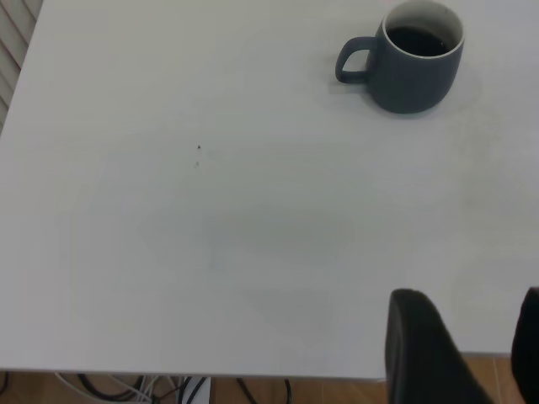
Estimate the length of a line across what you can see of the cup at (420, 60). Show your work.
True size ≈ 9.6 cm
Edges: (376, 33), (452, 80)
Size in the image = sqrt((452 - 376)^2 + (80 - 33)^2) = 89 px
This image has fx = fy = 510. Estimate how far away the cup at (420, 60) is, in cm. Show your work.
Depth = focal length * true size / size in the image = 510 * 9.6 / 89 = 55.0 cm
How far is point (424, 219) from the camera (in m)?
0.52
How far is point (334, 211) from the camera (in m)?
0.52
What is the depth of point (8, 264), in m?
0.50
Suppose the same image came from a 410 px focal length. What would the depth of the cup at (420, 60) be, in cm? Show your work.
Depth = focal length * true size / size in the image = 410 * 9.6 / 89 = 44.2 cm
